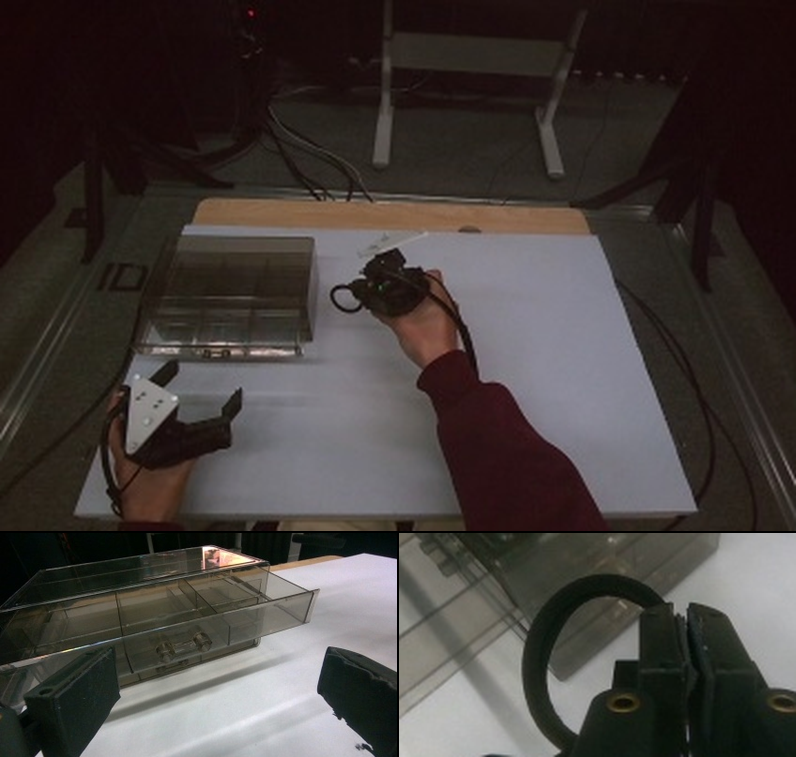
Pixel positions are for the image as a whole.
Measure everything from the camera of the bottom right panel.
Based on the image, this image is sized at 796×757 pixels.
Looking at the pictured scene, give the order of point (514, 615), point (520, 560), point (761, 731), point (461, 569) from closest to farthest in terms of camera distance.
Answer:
point (761, 731), point (520, 560), point (514, 615), point (461, 569)

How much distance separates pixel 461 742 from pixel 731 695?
18.9 cm

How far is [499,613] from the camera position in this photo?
0.169 meters

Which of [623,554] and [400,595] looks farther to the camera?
[400,595]

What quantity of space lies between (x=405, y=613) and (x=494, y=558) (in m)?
0.156

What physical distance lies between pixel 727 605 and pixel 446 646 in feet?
0.528

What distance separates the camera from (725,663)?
2.98 inches

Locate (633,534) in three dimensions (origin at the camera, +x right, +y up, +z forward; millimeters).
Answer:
(17, 51, 185)

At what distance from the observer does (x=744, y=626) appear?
235 mm

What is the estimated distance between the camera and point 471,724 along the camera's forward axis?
0.773 ft

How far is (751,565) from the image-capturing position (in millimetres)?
253

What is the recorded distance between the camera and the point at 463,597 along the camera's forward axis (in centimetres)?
15.3

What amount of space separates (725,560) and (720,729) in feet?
0.674

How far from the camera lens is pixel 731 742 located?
0.076 m

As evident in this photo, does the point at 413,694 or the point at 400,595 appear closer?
the point at 413,694

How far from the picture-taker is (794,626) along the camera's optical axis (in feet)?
0.755

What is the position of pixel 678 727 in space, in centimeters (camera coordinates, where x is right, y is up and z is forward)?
(1.6, -1.6, 7.8)
